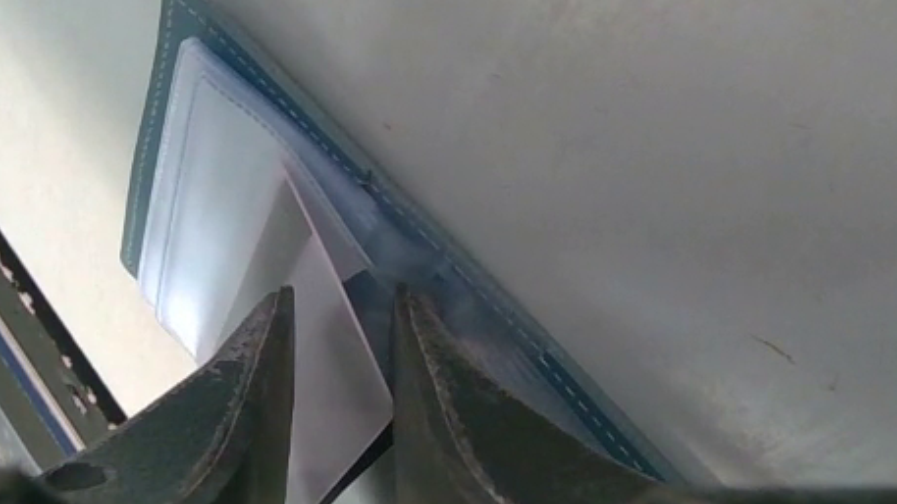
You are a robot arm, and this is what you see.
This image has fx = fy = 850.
Would a gripper nudging the soft card holder at column 201, row 161 straight to the image's vertical midline push it left or right?
right
If this photo were flipped horizontally, which side would the soft card holder at column 201, row 161 be on, left or right?
right
